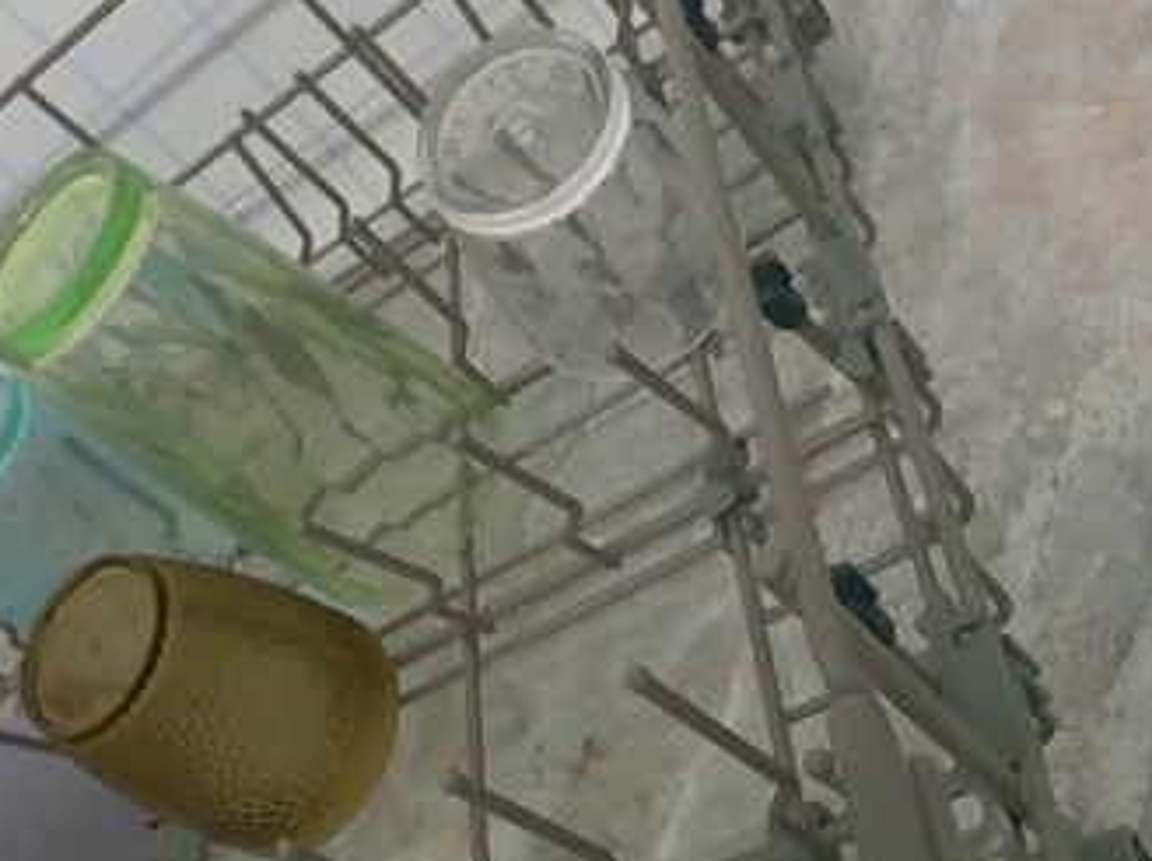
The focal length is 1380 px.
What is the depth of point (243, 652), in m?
0.340
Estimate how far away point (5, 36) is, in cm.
59.3
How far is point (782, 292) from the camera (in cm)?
27.5
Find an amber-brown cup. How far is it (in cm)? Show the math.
Pixel: (218, 694)
Endpoints: (38, 618), (380, 772)
Size in pixels = √((380 − 38)² + (772 − 618)²) = 375 px
Physical size ≈ 9.7 cm
Depth = focal length × physical size ÷ size in pixels = 1380 × 9.7 ÷ 375 = 35.7 cm
